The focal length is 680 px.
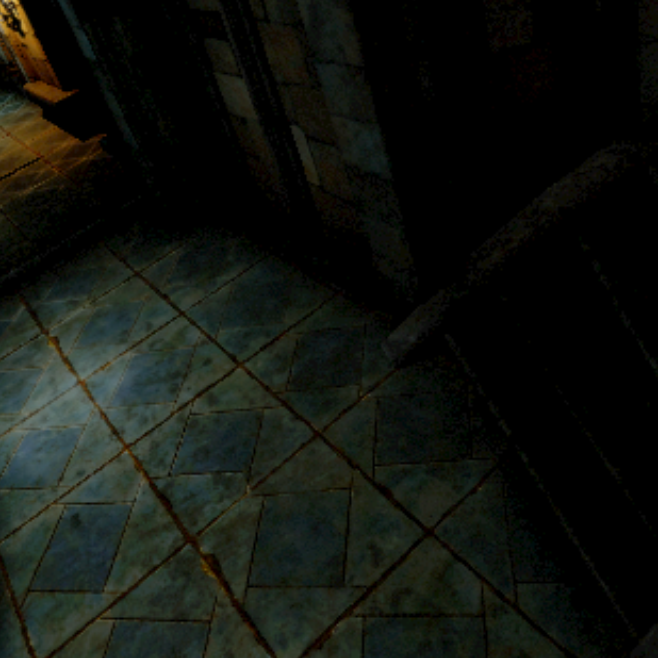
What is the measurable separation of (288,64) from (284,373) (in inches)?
83.0

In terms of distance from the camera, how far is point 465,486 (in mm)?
3796

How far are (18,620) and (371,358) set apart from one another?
2528 millimetres

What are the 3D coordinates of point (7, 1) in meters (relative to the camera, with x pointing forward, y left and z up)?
(8.97, 4.62, 4.71)

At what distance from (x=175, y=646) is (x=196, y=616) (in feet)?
0.53

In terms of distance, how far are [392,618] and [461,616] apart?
12.3 inches

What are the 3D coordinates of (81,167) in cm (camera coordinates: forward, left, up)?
(870, 330, 219)

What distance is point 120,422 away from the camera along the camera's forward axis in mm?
4838

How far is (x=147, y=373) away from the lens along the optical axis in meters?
5.15

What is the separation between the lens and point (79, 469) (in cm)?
461

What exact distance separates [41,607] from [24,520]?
0.67 m

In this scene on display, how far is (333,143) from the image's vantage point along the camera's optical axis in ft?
15.0

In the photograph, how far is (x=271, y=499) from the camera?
405 centimetres

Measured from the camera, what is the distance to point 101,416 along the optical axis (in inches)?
194

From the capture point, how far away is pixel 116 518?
4.24 meters

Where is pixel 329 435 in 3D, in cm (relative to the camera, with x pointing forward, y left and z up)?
(428, 1, -61)

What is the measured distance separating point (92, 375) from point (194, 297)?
40.5 inches

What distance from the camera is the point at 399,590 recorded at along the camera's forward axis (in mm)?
3492
